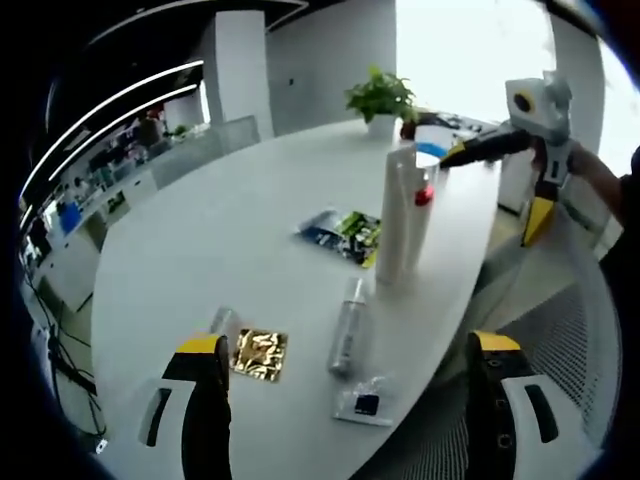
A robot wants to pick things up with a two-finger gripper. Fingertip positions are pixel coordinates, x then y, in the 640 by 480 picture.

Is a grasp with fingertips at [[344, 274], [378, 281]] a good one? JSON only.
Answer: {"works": false, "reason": "misses"}

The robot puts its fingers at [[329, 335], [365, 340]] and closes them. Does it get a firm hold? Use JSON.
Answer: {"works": true}

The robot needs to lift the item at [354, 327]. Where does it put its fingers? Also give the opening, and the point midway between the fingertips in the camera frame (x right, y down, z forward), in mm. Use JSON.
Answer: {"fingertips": [[330, 321], [371, 328]], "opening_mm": 48, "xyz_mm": [11, 91, 236]}

